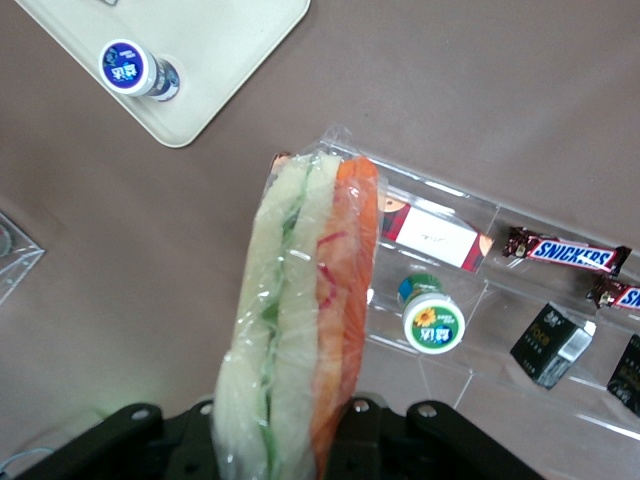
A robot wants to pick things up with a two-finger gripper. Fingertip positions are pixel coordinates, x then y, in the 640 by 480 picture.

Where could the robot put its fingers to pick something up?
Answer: [[393, 329], [463, 297]]

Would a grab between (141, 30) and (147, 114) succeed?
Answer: Yes

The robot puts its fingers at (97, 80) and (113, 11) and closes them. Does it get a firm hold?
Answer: No

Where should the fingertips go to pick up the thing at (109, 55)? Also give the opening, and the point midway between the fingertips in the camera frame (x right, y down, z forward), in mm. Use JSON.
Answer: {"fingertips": [[130, 106], [148, 38]], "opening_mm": 76, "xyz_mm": [-207, -188, 428]}

